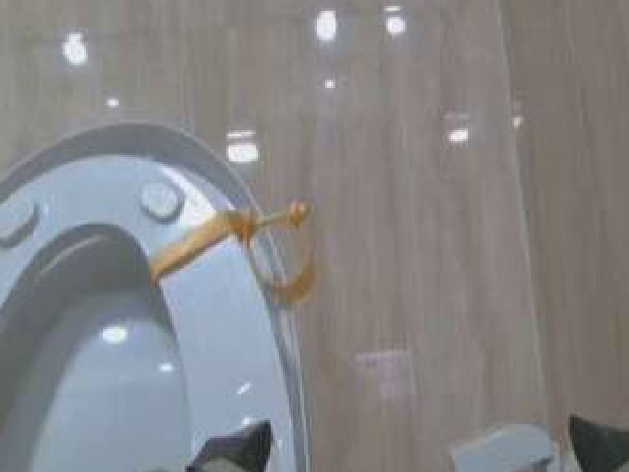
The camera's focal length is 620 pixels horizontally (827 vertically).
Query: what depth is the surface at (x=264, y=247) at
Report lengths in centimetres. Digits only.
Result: 55.1
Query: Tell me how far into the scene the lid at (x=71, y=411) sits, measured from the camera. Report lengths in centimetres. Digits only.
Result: 57.3
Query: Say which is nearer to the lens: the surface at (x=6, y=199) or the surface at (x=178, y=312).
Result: surface at (x=178, y=312)
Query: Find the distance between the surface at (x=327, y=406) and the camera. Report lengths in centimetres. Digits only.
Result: 81.6
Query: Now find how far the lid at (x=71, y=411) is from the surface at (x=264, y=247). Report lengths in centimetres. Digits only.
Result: 20.4
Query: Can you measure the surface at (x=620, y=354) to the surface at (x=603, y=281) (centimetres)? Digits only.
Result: 6.0
